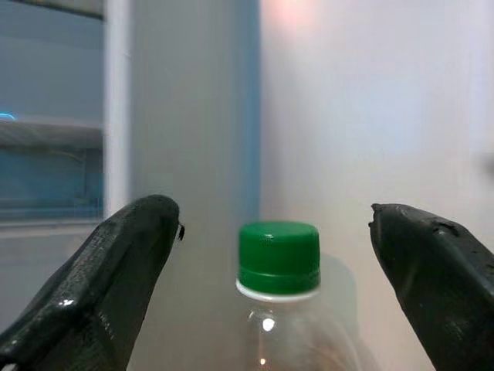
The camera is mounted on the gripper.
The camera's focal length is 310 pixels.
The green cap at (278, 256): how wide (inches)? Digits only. 1.0
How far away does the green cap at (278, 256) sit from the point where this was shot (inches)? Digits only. 3.5
